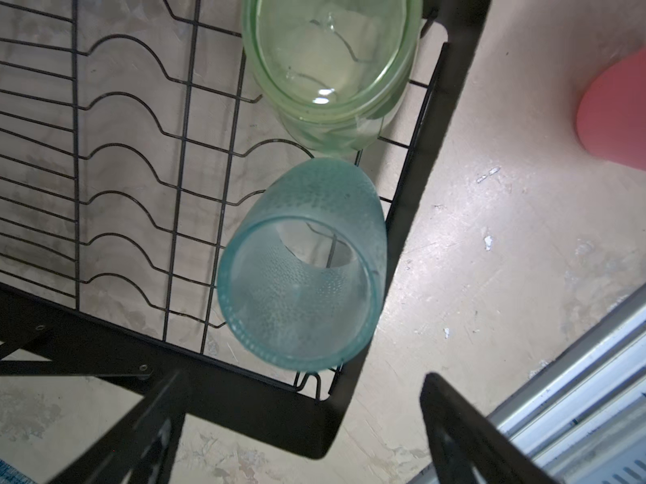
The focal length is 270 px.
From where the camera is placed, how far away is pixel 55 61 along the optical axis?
18.6cm

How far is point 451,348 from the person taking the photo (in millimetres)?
254

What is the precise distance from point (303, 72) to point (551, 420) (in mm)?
344

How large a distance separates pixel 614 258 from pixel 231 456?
40.4cm

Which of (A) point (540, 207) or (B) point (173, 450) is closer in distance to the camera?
(B) point (173, 450)

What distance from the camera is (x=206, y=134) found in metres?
0.19

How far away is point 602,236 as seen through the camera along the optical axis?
0.22 meters

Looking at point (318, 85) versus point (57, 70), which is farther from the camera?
point (57, 70)

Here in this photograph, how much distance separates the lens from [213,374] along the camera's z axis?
0.23 meters

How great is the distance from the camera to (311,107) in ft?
0.33

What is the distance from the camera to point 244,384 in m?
0.23

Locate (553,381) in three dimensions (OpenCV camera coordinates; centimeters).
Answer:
(20.0, 11.4, 25.8)

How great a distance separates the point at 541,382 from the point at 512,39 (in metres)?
0.26

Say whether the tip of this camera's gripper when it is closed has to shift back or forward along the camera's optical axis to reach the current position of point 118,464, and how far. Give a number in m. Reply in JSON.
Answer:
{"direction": "back", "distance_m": 0.035}

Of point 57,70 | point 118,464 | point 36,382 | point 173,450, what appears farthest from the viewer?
point 36,382

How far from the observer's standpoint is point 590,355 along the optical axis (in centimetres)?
24.8

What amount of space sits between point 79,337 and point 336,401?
0.22 meters

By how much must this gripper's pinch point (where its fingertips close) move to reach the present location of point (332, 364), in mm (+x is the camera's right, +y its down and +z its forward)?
(11, -7, 3)

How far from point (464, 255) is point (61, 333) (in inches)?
13.41

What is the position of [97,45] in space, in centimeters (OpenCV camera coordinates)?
(-16.1, -13.1, 17.6)

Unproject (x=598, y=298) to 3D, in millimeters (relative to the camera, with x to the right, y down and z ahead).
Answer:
(215, 41, 232)

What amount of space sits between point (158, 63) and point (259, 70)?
12.8 centimetres

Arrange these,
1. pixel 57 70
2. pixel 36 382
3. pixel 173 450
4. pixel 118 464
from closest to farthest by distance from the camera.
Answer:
pixel 118 464, pixel 173 450, pixel 57 70, pixel 36 382

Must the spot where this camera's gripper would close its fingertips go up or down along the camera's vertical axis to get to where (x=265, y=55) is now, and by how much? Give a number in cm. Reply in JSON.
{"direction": "up", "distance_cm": 11.3}

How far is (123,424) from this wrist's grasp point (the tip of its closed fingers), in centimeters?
5.2

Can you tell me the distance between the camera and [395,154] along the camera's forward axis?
19.7 cm

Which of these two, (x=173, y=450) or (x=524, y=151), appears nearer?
(x=173, y=450)
